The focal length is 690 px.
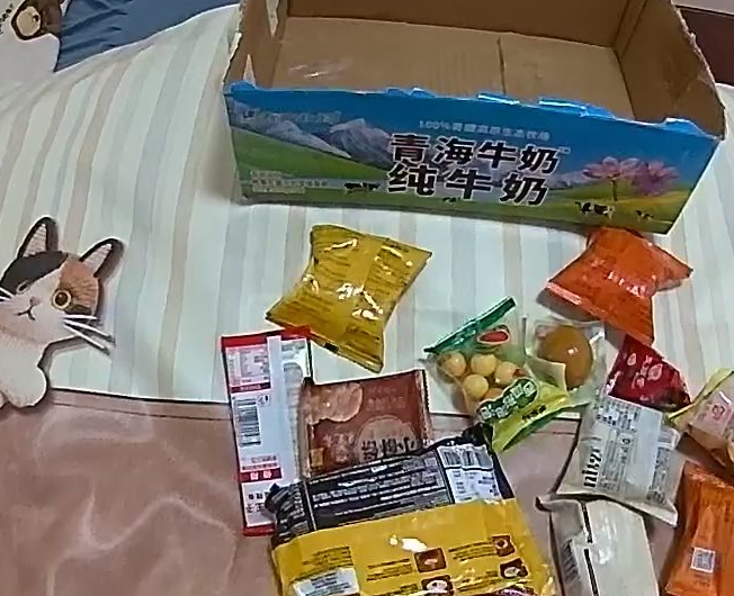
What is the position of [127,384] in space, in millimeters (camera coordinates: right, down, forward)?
(-147, 49, 405)

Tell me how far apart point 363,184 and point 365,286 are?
73mm

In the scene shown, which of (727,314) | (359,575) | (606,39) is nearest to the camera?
(359,575)

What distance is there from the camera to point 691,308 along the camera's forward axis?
1.436ft

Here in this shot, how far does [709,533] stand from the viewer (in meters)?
0.341

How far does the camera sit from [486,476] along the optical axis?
1.181ft

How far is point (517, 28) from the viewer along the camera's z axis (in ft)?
1.917

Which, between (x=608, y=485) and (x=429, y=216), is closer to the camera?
(x=608, y=485)

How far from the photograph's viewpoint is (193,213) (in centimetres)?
46.7

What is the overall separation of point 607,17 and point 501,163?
25.6cm

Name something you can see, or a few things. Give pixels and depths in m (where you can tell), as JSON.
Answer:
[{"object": "cardboard box", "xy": [477, 68], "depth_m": 0.557}, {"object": "blanket", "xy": [95, 585], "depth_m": 0.336}, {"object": "long yellow packet", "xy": [410, 568]}]

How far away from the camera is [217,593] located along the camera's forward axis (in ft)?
1.100

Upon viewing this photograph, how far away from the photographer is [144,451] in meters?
0.383

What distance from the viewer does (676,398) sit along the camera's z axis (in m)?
0.384

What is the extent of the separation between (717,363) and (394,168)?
0.245m

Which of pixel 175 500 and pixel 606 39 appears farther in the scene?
pixel 606 39

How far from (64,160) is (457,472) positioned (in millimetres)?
380

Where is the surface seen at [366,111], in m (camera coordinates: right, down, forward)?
(0.000, -0.109, 0.394)
